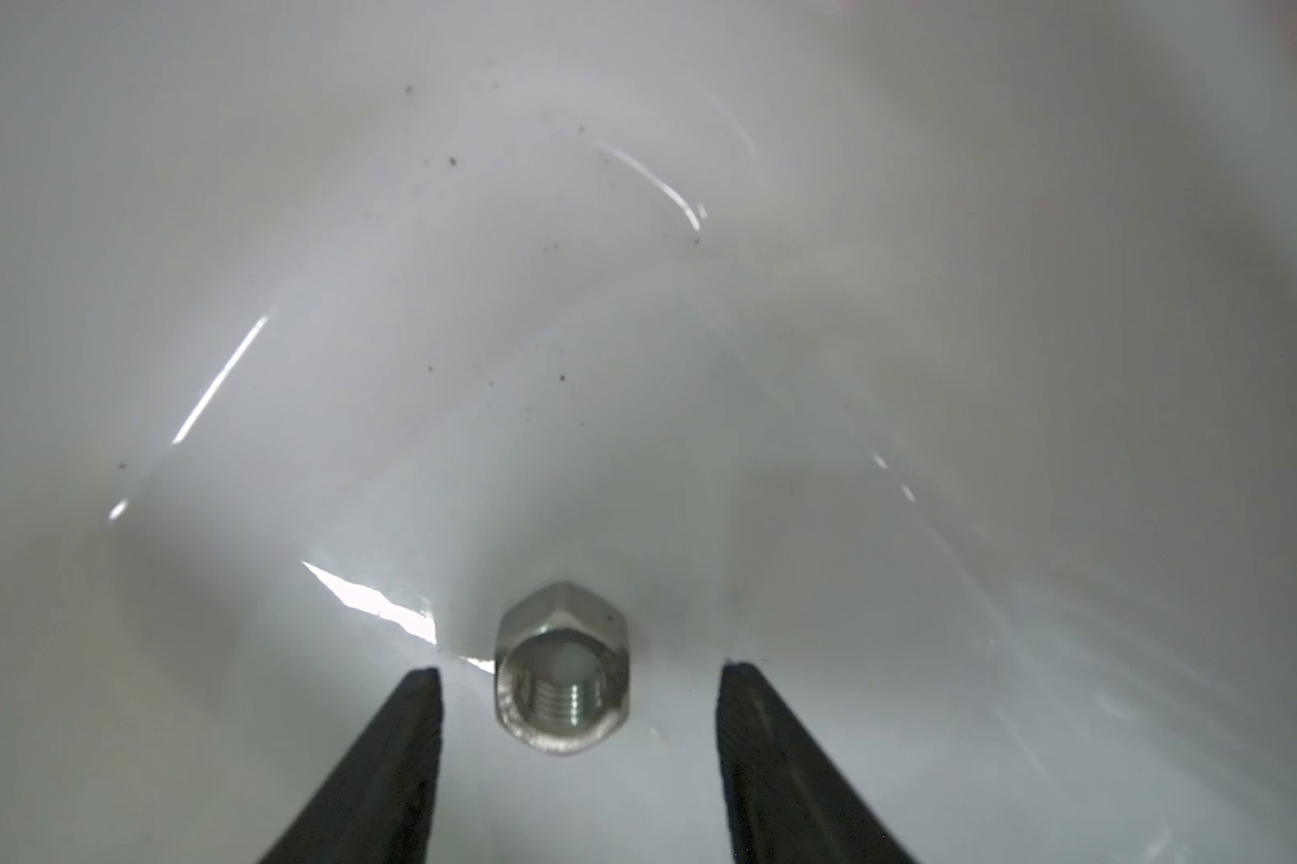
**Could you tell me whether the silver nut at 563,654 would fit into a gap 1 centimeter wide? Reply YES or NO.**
NO

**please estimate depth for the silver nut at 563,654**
10.2 centimeters

